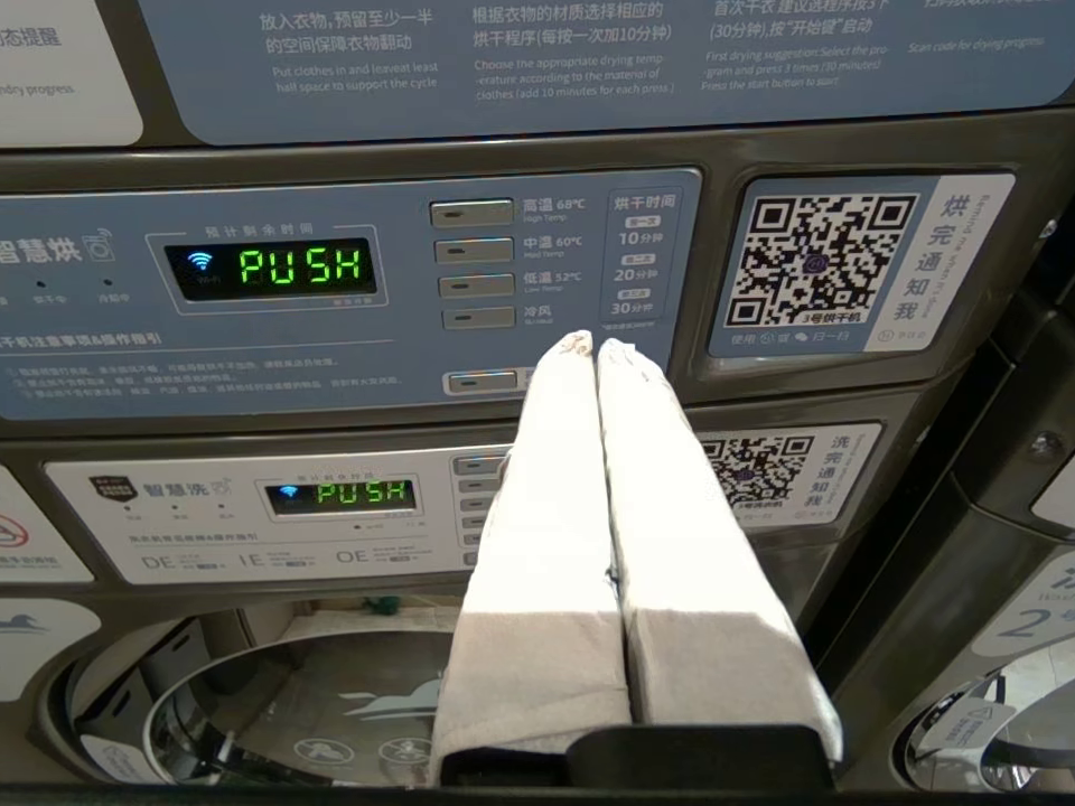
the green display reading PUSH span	69 millimetres.
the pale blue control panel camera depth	263 millimetres.
